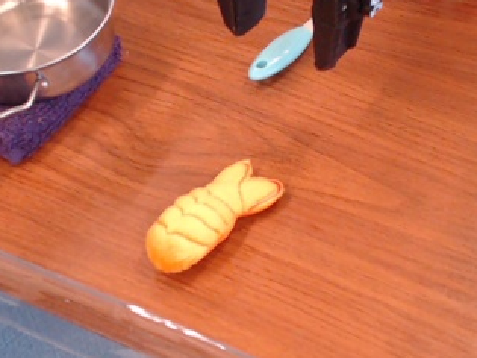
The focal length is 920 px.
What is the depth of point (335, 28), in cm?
43.4
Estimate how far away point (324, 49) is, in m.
0.45
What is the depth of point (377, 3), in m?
0.43
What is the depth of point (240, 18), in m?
0.48
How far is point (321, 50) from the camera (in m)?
0.45
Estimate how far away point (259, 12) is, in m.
0.49
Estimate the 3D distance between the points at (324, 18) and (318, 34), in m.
0.01
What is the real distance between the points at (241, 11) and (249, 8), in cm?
0.7
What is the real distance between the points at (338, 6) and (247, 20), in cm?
7.6
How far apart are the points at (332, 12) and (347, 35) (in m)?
0.04
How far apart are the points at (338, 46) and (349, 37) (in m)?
0.02
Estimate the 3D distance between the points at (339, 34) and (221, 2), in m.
0.07
